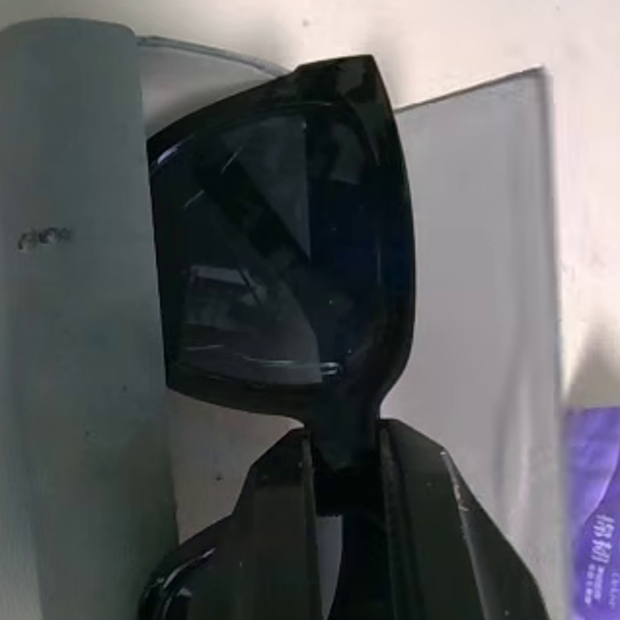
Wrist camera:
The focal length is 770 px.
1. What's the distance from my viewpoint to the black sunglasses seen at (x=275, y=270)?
About 12.9 cm
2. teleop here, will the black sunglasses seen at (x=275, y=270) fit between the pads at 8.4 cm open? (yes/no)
Yes
